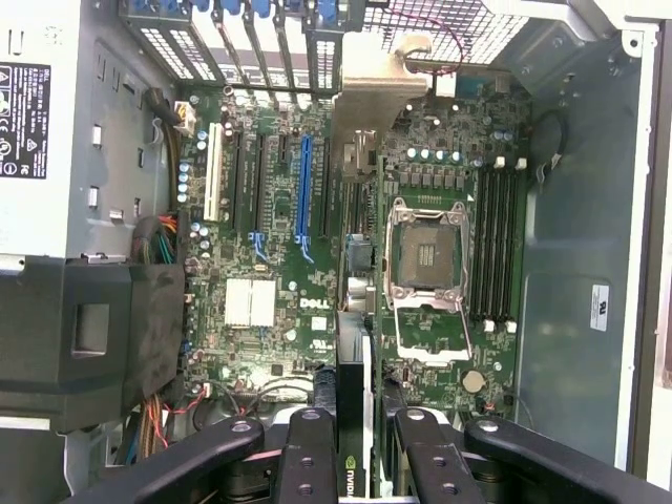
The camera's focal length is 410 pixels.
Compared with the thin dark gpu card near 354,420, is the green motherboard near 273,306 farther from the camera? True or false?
True
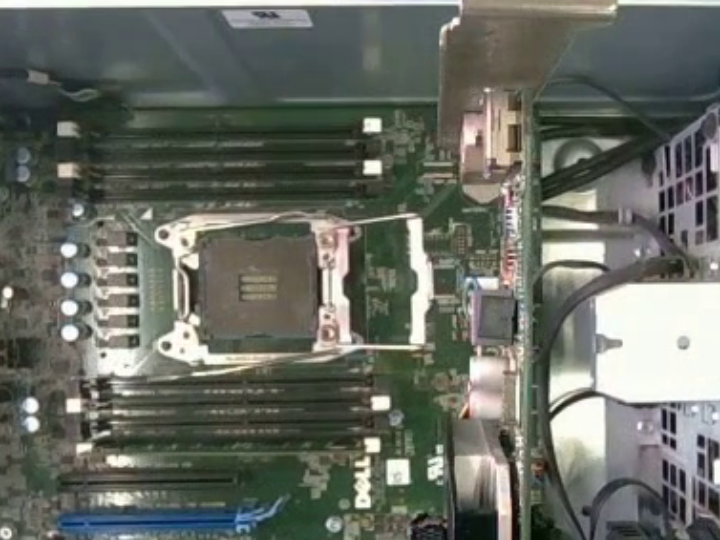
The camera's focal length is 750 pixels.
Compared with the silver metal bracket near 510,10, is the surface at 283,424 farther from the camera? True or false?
True
